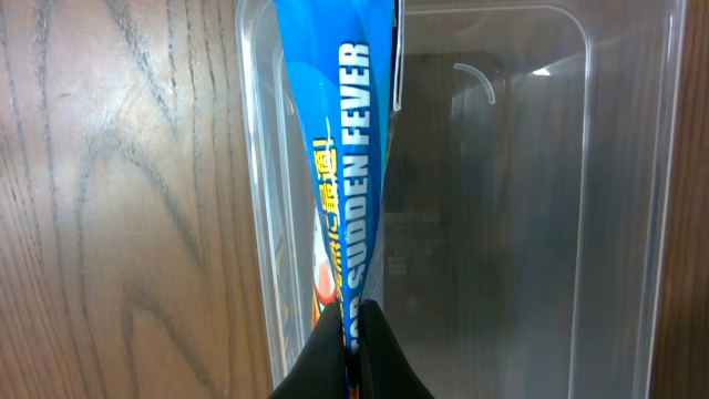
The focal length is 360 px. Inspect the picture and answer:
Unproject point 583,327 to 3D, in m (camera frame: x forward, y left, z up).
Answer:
(0.236, -0.154, -0.086)

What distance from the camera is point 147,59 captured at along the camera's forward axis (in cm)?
19.7

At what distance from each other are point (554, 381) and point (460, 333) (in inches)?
3.07

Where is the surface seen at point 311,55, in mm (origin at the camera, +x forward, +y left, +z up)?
(69, 8, 27)

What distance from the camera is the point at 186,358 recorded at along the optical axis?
232mm

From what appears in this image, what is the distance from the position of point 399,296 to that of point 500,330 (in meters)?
0.072

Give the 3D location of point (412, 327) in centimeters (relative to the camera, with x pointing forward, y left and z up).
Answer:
(23.2, -4.0, -8.4)

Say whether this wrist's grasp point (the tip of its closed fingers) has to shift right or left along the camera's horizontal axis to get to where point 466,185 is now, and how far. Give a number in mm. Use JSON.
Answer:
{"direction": "right", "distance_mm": 69}

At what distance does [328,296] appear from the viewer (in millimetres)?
82

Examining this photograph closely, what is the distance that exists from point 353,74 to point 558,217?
0.202 metres

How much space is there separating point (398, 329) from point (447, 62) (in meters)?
0.166

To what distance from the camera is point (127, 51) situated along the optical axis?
0.642 ft

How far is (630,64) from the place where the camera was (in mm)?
204

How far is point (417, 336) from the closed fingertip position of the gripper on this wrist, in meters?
0.155

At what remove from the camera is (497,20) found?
0.197 metres

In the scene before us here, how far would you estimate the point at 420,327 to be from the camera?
23.2 cm

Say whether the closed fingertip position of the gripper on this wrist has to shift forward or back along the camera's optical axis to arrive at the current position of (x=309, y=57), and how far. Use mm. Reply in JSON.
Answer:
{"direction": "back", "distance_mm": 25}

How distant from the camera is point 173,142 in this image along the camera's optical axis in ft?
0.674

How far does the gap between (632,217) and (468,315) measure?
118 mm

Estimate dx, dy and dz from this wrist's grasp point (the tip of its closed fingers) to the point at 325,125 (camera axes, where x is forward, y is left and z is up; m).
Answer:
(-0.025, 0.005, 0.049)

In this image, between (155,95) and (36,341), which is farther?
(36,341)

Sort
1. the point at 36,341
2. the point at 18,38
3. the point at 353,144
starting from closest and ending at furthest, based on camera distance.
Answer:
the point at 353,144 → the point at 18,38 → the point at 36,341

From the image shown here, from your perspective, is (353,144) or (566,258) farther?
(566,258)

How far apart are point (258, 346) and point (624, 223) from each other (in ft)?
0.801

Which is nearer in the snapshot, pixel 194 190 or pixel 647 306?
pixel 194 190

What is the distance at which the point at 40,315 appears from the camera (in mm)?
224

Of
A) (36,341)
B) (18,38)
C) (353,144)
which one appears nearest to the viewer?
(353,144)
